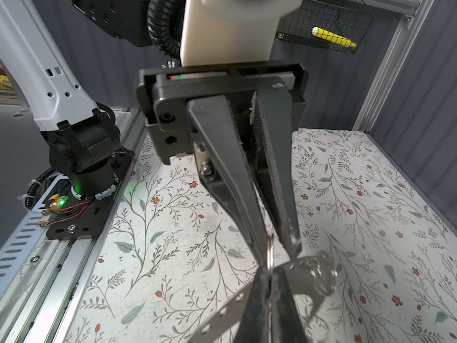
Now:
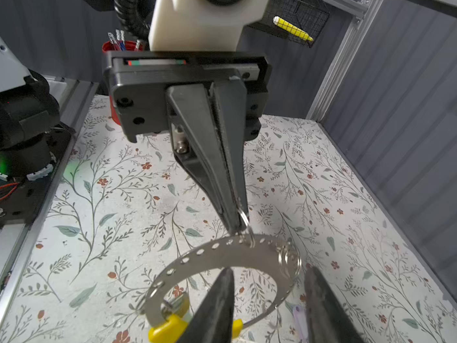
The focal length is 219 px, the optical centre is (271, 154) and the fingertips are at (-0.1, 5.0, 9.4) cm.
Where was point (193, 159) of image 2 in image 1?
[218, 181]
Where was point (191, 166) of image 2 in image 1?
[217, 189]
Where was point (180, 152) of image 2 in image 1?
[204, 174]
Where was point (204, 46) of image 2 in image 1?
[238, 57]
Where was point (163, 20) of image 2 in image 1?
[193, 27]
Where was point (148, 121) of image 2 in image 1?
[180, 140]
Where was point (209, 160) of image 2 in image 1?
[235, 180]
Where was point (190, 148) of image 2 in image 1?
[215, 168]
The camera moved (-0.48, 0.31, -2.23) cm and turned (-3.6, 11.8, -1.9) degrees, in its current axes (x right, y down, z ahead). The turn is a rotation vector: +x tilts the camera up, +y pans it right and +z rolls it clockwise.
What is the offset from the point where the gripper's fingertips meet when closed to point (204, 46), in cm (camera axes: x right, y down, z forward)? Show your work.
In image 1: (238, 57)
Lens distortion: small
With the camera's turn undone = (238, 57) rotated by (3.6, -11.8, 1.9) degrees = (192, 32)
Disparity in y = 32 − 46 = -14 px
Pixels from centre = 32 − 154 = -122 px
Depth = (focal length × move down − pixels from centre × move ahead) / disparity = (219 × 0.31 − (-122) × (-2.23)) / (-14) = (67.89 − 272.06) / (-14) = -204.17 / (-14) = 14.6 cm
Right of the camera ≈ -4.4 cm
Down from the camera ≈ -6.7 cm
Offset = (right, down, depth) − fingertips = (-4.4, -6.7, 14.6) − (-0.1, 5.0, 9.4) = (-4.3, -11.7, 5.2) cm
If I closed now, would that point be between the fingertips? no
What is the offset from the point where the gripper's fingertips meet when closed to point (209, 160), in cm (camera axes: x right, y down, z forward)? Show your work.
In image 1: (235, 180)
Lens distortion: small
With the camera's turn undone = (235, 180) rotated by (3.6, -11.8, 1.9) degrees = (186, 165)
Disparity in x = 186 − 209 = -23 px
Pixels from centre = 186 − 271 = -85 px
Depth = (focal length × move right − pixels from centre × move ahead) / disparity = (219 × (-0.48) − (-85) × (-2.23)) / (-23) = (-105.12 − 189.55) / (-23) = -294.67 / (-23) = 12.8 cm
Right of the camera = (x − centre x) × depth / focal length = (209 − 271) × 12.8 / 219 = -3.6 cm
Down from the camera = (y − centre y) × depth / focal length = (160 − 154) × 12.8 / 219 = 0.4 cm
Offset = (right, down, depth) − fingertips = (-3.6, 0.4, 12.8) − (-0.1, 5.0, 9.4) = (-3.5, -4.6, 3.4) cm
If I closed now, would that point be between the fingertips? no
